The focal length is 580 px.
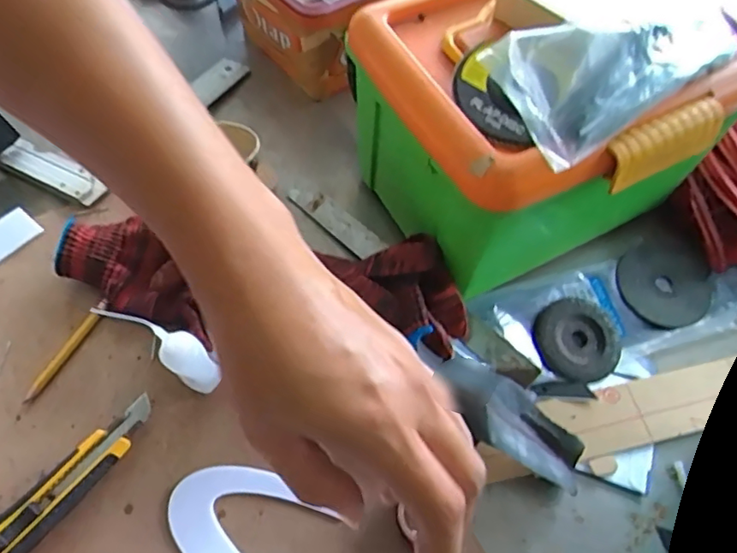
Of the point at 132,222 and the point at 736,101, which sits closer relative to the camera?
the point at 736,101

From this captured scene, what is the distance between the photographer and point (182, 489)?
42.7 cm

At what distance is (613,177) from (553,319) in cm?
15.5

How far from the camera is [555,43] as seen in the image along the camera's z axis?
1.307 feet

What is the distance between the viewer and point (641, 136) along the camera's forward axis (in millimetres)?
397

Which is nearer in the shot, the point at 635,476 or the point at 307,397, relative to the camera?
the point at 307,397

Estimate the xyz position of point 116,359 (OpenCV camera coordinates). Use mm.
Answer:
(-208, 69, 477)

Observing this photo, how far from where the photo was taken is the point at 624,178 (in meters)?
0.403

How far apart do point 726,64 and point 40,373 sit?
1.914 ft

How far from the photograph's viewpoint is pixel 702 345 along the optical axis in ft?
1.715

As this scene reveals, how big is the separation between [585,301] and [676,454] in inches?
5.71

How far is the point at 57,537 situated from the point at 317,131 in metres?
0.463

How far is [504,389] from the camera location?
456 millimetres

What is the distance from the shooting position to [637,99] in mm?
391

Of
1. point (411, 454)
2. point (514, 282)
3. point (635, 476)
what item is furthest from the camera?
point (514, 282)

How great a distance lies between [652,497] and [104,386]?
1.465ft

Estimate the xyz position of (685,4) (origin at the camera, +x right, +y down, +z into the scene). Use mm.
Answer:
(564, -484, 1030)

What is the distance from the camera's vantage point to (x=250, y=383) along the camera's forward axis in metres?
0.242

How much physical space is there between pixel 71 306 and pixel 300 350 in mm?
350

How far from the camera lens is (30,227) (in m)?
0.533

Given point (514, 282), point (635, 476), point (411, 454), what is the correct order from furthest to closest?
point (514, 282) > point (635, 476) > point (411, 454)

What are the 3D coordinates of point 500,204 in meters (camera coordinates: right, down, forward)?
(0.085, -0.047, 0.375)

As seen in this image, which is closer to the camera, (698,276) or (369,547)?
(369,547)
